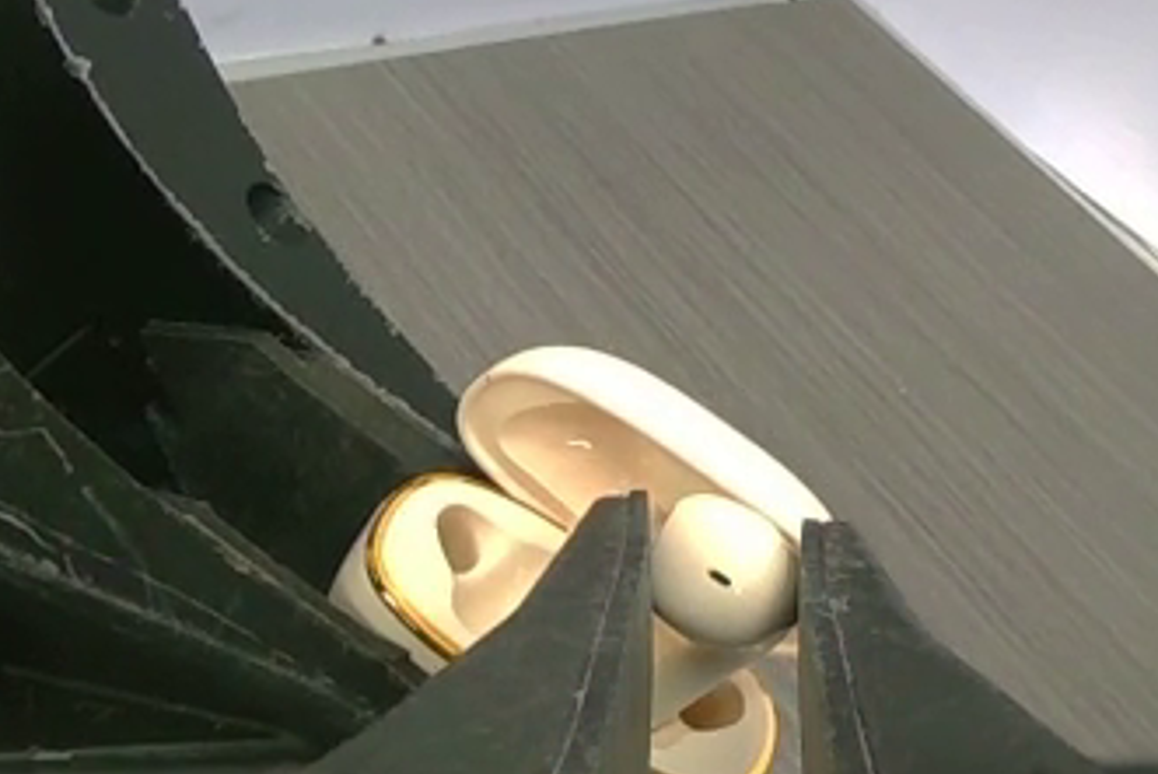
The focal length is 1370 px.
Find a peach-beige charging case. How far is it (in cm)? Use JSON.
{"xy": [572, 425], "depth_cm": 15.5}
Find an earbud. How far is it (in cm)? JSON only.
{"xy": [725, 565], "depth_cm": 14.5}
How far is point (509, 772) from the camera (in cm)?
7.8
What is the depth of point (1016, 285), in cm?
71.6
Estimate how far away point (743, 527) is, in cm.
14.8
